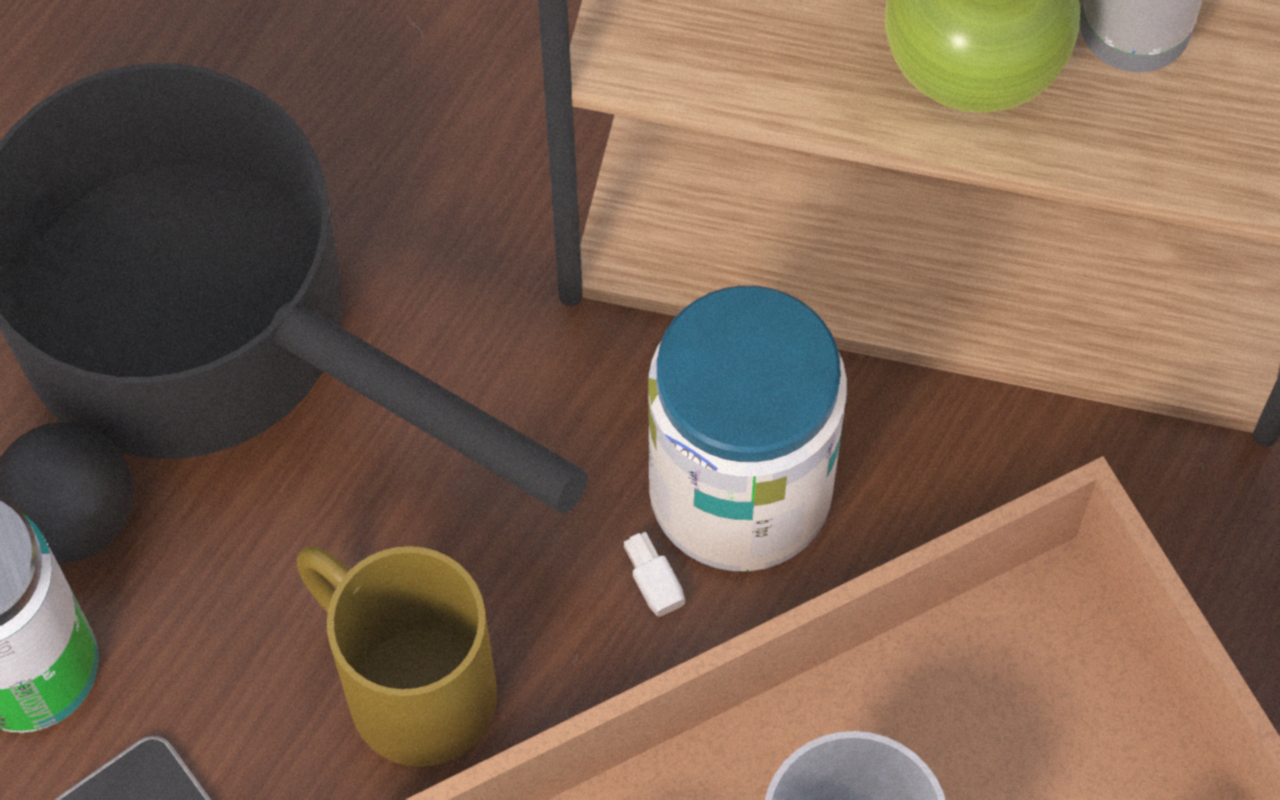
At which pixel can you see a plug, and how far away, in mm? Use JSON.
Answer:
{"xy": [654, 576], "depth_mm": 1418}

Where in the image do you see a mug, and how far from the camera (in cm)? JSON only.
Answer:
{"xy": [408, 645], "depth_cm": 141.3}

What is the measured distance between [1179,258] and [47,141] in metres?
0.561

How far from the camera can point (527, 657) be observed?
141.4 centimetres

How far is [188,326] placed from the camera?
148.2 cm

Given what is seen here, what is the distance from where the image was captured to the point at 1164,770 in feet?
4.549

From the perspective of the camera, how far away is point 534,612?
142.4cm

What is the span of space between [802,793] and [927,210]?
32.1 centimetres

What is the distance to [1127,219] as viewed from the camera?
1493 millimetres

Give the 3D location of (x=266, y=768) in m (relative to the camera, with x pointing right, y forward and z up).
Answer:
(-0.174, 1.393, -0.172)

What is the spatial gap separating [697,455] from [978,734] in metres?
0.202

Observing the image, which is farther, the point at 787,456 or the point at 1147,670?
the point at 1147,670

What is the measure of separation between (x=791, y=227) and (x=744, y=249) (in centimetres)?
2.7

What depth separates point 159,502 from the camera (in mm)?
1448

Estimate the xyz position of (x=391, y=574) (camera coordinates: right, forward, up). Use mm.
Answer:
(-112, 1345, -79)

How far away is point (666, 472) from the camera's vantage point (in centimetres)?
136.2

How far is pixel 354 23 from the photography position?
1557 millimetres

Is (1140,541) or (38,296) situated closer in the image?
(1140,541)
